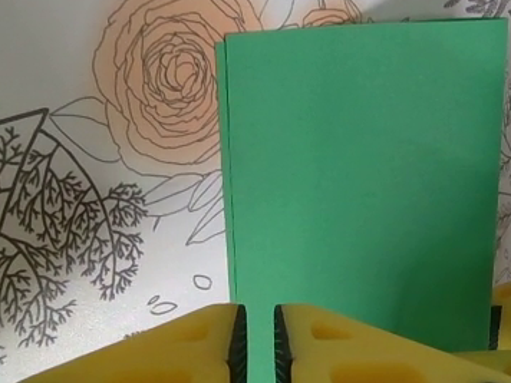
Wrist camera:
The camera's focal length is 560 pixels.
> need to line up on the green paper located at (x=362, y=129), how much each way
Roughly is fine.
3cm to the right and 1cm up.
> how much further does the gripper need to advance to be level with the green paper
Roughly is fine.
6cm.
